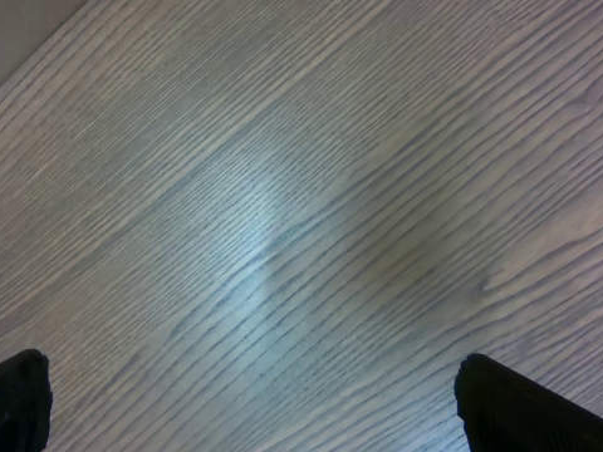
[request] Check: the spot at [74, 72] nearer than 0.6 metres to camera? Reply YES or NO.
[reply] YES
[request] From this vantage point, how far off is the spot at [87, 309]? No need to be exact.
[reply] 0.32 metres
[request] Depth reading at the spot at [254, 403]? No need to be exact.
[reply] 0.32 metres
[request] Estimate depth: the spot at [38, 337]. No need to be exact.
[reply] 0.32 metres
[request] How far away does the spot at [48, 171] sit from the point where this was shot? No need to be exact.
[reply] 0.32 metres
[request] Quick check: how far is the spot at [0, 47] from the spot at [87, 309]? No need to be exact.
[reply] 0.22 metres
